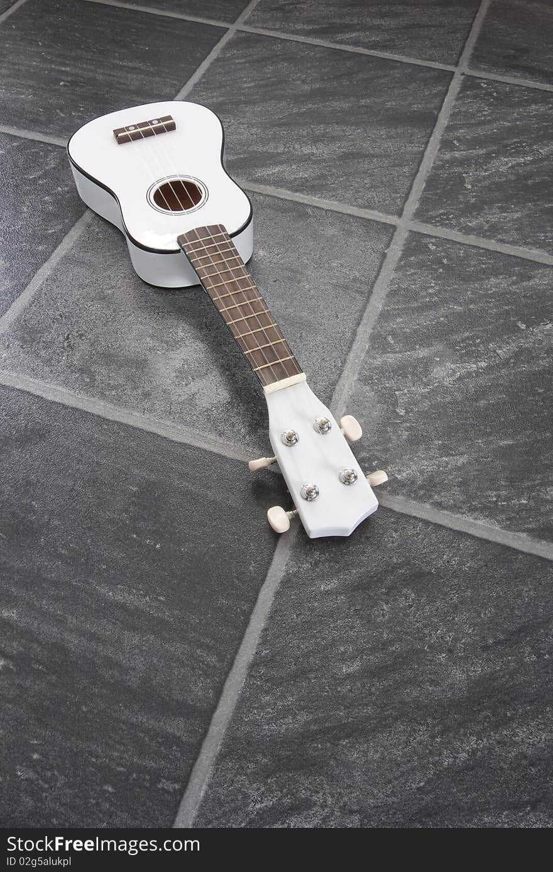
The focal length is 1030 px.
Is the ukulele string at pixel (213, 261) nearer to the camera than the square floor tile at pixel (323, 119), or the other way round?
The ukulele string
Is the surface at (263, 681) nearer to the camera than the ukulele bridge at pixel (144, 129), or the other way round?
The surface at (263, 681)
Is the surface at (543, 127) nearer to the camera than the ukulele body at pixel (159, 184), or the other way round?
The ukulele body at pixel (159, 184)
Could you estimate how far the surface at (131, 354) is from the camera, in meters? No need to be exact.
1.03 m
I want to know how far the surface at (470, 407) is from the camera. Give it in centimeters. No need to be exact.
100 cm
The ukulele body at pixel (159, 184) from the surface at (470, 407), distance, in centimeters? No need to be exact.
39 cm
